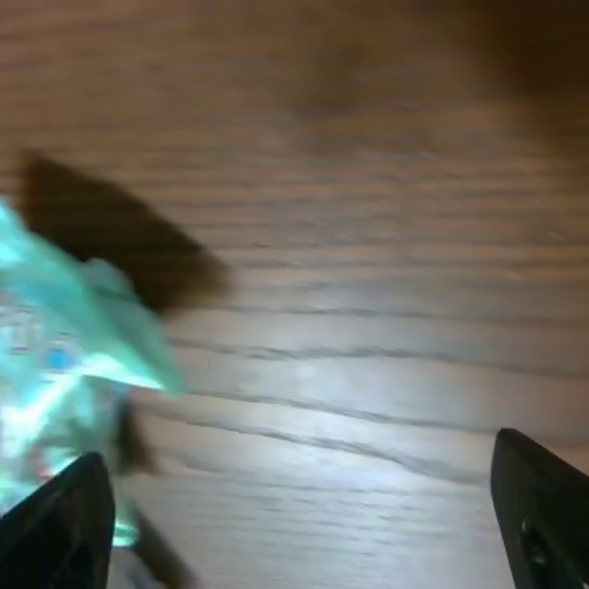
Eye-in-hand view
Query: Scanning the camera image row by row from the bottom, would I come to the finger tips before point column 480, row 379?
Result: Yes
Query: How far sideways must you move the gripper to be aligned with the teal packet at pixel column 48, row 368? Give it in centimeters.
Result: Left 6.8 centimeters
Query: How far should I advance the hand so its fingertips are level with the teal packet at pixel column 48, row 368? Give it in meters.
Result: 0.055 meters
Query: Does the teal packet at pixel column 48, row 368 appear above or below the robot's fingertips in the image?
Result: Above
